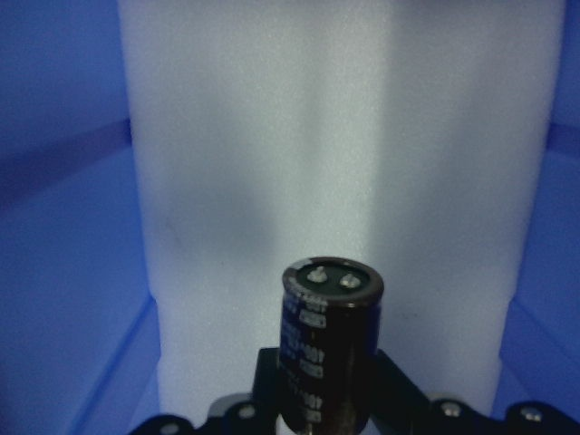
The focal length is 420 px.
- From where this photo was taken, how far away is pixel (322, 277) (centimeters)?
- Approximately 13.0 centimeters.
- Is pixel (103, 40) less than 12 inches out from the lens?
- Yes.
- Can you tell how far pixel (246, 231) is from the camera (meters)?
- Approximately 0.214 meters.
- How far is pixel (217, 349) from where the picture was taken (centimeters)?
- Approximately 23.6 centimeters.
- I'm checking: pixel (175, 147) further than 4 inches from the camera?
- Yes.
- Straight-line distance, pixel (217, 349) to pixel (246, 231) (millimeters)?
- Approximately 73 millimeters.
